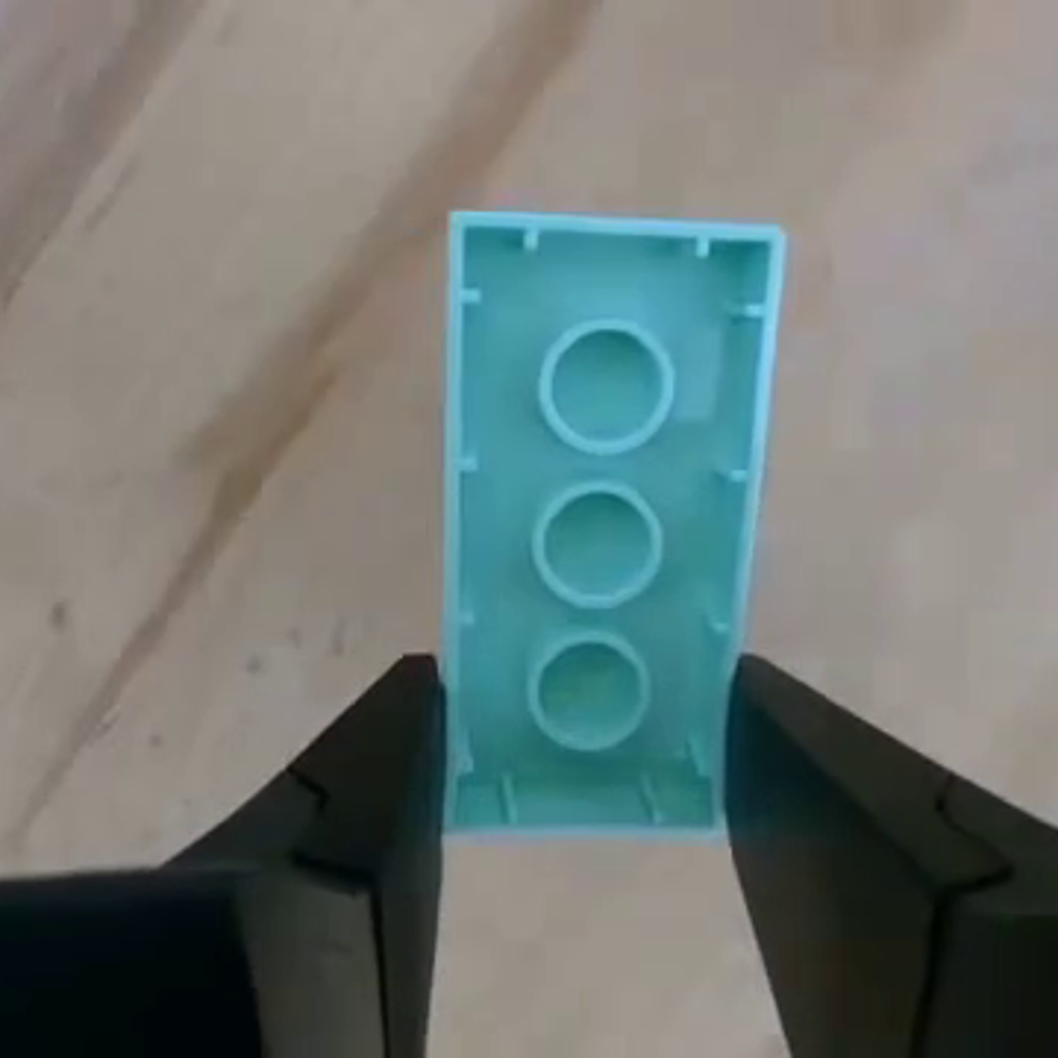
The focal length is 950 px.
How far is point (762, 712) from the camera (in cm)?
8.9
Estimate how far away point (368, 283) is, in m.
0.150
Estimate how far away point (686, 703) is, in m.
0.100
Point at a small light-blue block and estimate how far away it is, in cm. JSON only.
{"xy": [609, 310], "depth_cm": 9.2}
